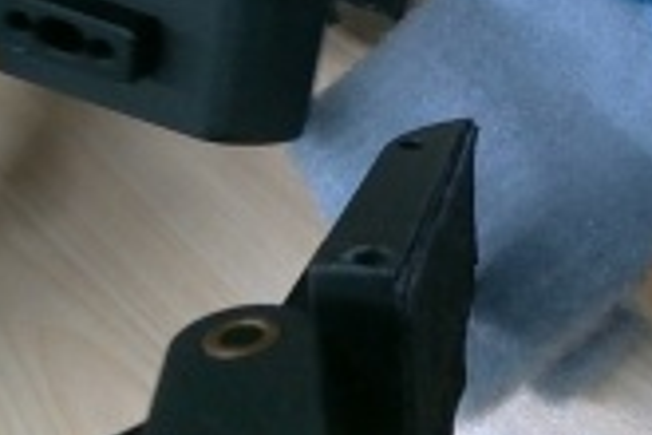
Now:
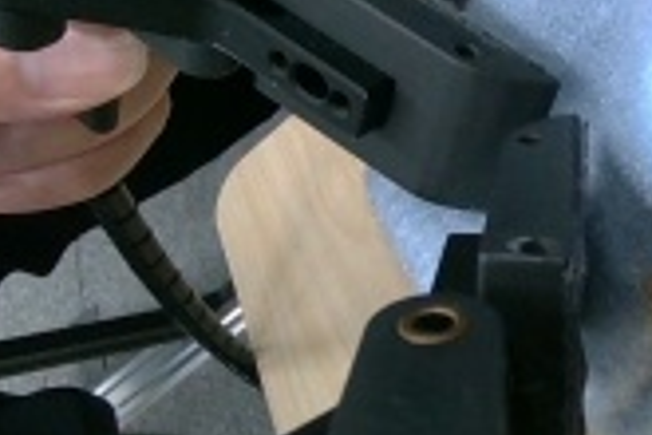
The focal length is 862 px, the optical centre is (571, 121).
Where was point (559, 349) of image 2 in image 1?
on the gripper
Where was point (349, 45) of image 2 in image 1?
moved
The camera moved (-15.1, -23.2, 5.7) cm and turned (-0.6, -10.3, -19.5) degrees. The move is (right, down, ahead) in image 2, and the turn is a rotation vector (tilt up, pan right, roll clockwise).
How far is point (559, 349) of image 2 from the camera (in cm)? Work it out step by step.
Match in image 1: it moves with the camera, so can't triangulate
Depth ≈ 6.8 cm
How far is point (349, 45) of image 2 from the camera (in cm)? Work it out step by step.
Match in image 1: it moved, so can't triangulate
Depth ≈ 11.4 cm
